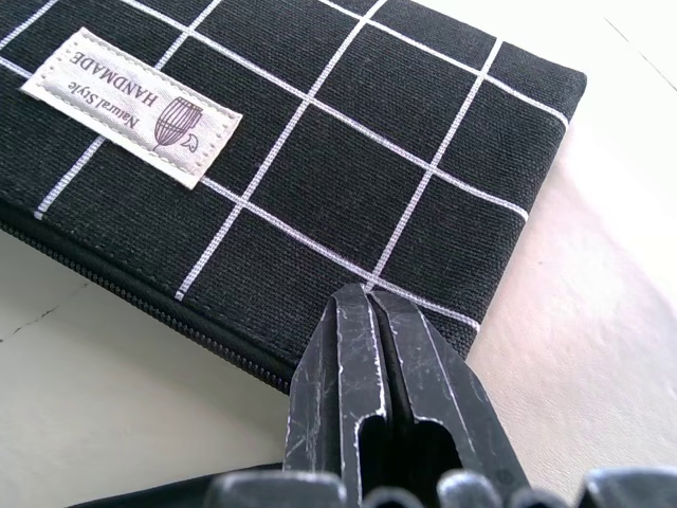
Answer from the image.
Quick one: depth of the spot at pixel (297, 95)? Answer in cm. Estimated at 11.9 centimeters.
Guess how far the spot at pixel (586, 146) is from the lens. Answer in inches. Somewhere near 5.8 inches.
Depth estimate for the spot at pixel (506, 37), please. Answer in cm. Roughly 16.5 centimeters.
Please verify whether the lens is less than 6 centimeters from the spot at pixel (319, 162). no
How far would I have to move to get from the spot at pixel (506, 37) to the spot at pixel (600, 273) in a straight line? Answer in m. Roughly 0.100 meters in a straight line.
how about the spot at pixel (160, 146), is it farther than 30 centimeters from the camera no
